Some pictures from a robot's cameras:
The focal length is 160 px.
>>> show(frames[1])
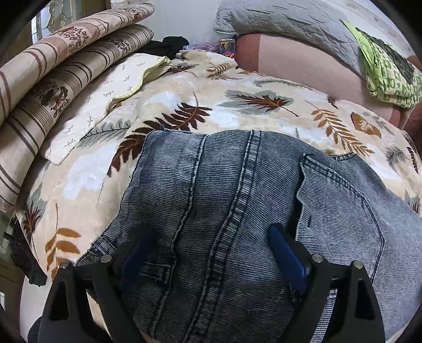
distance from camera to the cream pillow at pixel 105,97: 0.273 m
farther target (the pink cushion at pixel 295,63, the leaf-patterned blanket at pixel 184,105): the pink cushion
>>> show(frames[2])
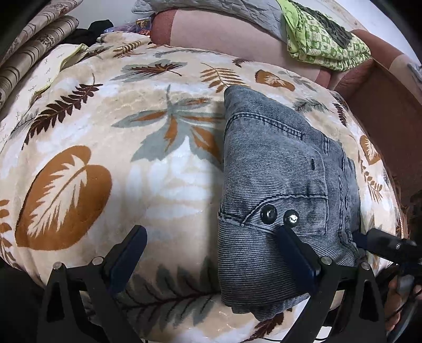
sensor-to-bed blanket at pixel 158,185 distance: 0.141 m
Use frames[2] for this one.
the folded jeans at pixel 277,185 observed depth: 0.113 m
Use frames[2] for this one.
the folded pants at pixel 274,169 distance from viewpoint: 0.118 m
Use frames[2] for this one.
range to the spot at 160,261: 0.110 m
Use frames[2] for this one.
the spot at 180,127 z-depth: 0.186 m
